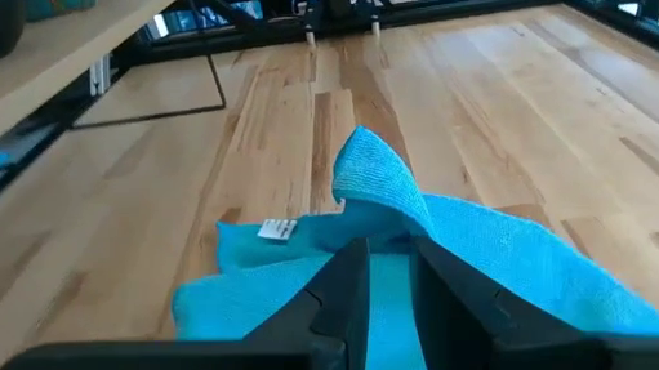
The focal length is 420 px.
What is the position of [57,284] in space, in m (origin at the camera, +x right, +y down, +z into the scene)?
(-0.197, 0.072, 0.314)

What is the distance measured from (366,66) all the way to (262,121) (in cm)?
17.5

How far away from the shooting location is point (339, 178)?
9.18 inches

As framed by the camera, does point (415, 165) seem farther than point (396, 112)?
No

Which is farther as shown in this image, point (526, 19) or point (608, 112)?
point (526, 19)

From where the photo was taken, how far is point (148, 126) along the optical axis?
1.690 feet

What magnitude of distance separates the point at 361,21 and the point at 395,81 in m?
0.22

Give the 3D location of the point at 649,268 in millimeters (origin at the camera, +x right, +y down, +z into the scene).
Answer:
(191, 50, 237)

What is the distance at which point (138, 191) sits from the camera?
1.311 feet

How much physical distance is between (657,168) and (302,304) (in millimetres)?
352

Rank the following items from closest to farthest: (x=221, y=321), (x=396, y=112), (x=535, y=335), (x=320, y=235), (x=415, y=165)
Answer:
(x=535, y=335)
(x=221, y=321)
(x=320, y=235)
(x=415, y=165)
(x=396, y=112)

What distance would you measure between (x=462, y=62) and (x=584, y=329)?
40.7 cm

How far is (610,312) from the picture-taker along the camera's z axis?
0.643 ft

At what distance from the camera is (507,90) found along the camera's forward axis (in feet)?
1.46

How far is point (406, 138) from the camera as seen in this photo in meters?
0.40

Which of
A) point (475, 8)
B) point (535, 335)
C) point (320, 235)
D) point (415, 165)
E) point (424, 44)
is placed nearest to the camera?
point (535, 335)

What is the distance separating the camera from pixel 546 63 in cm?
48.8

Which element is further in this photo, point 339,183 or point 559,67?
point 559,67

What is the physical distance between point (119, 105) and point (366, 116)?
365mm

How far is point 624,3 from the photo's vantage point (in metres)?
0.56

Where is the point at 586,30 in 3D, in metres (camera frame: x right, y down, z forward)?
(0.359, -0.217, 0.558)

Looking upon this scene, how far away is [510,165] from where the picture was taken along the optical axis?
33.9cm

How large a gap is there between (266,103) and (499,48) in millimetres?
322
